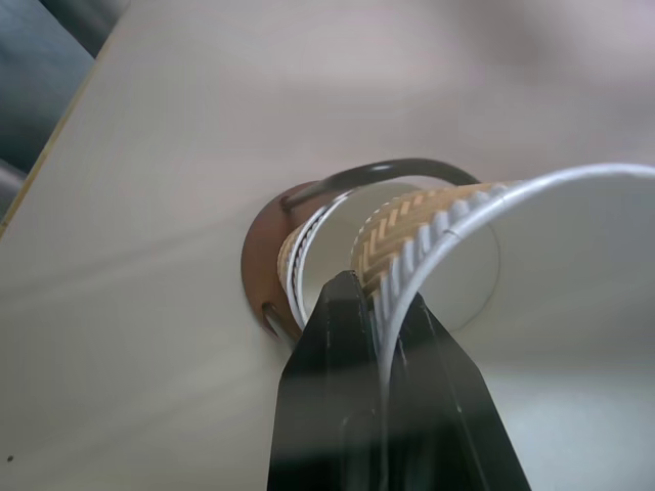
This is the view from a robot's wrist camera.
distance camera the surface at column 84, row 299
Close to 221 millimeters.
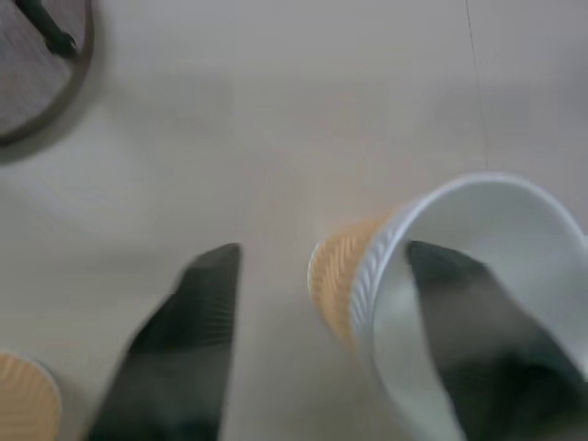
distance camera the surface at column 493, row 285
Close to 72 millimeters.
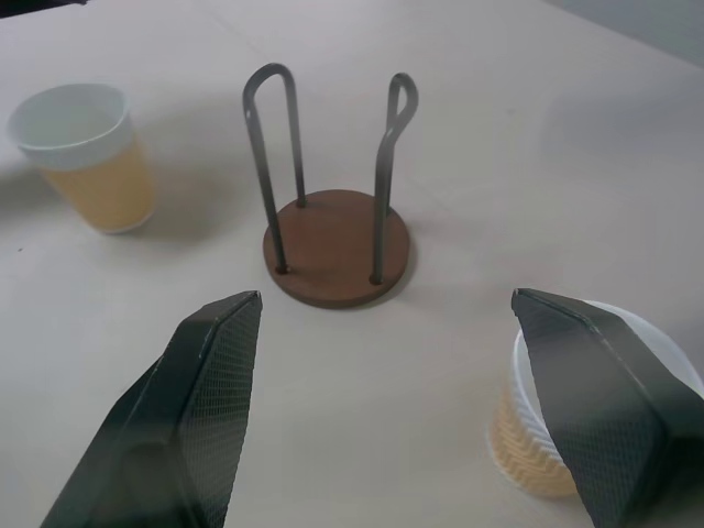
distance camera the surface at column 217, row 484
Close to 70 millimeters.
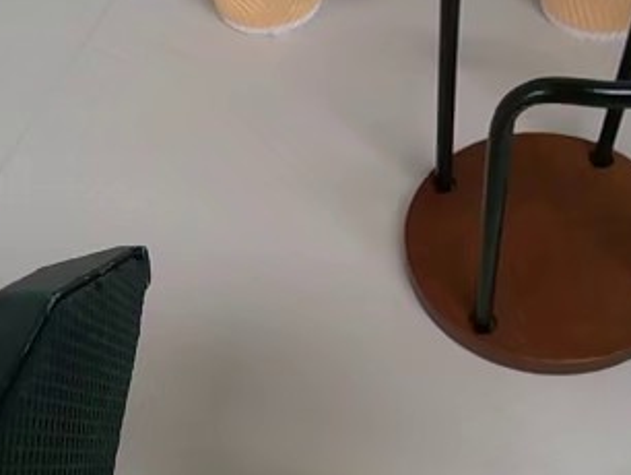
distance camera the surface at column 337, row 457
Close to 270 millimeters.
